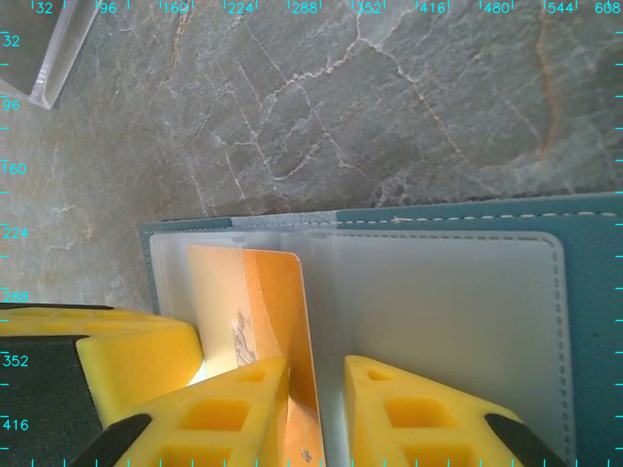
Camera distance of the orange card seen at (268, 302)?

The camera is 10.3 cm from the orange card seen at (268, 302).

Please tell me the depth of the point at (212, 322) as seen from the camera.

12.4 cm, roughly.

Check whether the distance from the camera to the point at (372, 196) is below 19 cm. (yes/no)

yes

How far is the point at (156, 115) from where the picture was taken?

About 13.8 cm from the camera.

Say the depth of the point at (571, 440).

About 6.4 cm.

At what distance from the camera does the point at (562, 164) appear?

Roughly 6.1 cm.

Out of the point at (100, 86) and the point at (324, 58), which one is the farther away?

The more distant is the point at (100, 86).

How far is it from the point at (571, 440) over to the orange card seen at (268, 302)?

Around 7.1 cm.

